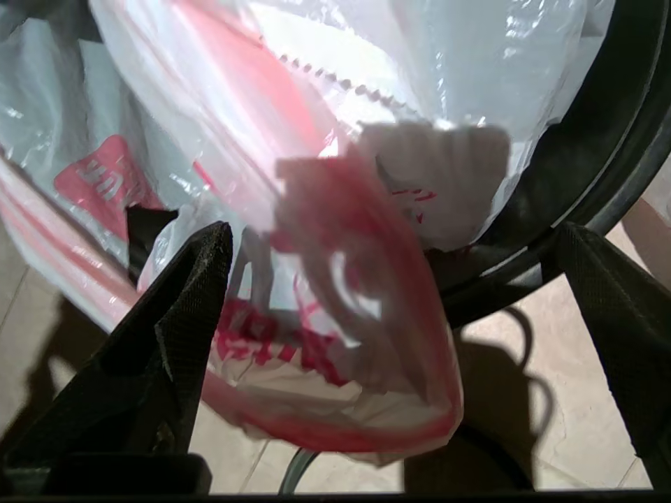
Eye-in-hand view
Need depth of the surface at [15, 395] from the camera.
=> About 49.0 cm.
Need depth of the surface at [5, 280] from the camera.
=> About 48.5 cm.
Need depth of the surface at [454, 464] from the camera.
=> About 41.5 cm.
Need depth of the surface at [5, 343] from the camera.
=> About 48.7 cm.
Need depth of the surface at [34, 301] from the camera.
=> About 47.9 cm.
